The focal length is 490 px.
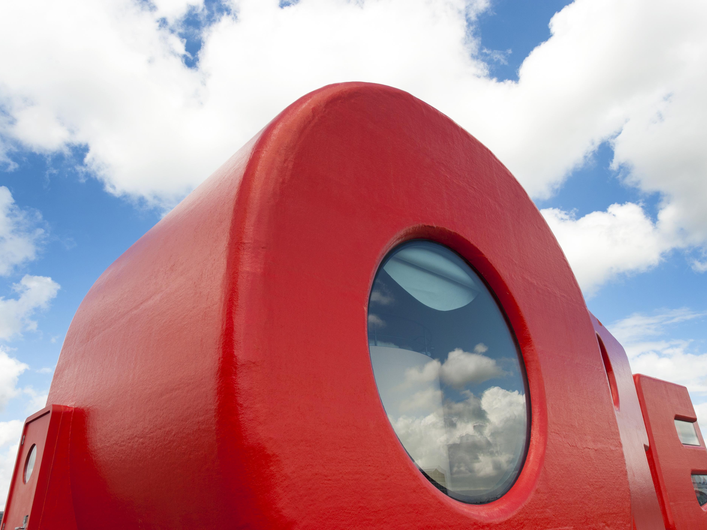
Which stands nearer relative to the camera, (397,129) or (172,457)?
(172,457)

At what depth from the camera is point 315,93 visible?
4.08 meters

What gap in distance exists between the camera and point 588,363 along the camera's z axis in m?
6.17

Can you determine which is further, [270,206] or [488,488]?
[488,488]

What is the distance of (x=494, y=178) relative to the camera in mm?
6070

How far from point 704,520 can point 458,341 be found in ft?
37.7

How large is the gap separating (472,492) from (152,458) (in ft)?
8.27

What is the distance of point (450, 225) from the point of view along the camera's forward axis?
482cm

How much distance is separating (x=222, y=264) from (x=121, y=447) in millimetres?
1973

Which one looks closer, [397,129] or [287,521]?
[287,521]

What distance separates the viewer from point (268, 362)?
2914 mm

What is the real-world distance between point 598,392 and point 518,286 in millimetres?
1937

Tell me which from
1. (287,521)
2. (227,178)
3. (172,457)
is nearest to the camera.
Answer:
(287,521)

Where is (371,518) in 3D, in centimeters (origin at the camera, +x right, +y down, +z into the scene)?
(12, 157, 304)

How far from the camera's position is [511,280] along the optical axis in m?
5.41

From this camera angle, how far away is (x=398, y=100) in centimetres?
491

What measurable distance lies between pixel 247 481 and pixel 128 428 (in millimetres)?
1692

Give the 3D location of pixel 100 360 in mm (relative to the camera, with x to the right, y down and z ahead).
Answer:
(-2523, 951, 4940)

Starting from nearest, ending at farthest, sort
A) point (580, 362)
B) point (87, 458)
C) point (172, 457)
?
point (172, 457) → point (87, 458) → point (580, 362)

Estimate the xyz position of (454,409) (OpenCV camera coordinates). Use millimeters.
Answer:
(901, 1286, 4346)

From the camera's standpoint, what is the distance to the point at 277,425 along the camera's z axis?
2.82 m

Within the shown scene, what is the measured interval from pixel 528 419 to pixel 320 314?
286 centimetres

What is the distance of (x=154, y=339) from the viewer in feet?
12.3
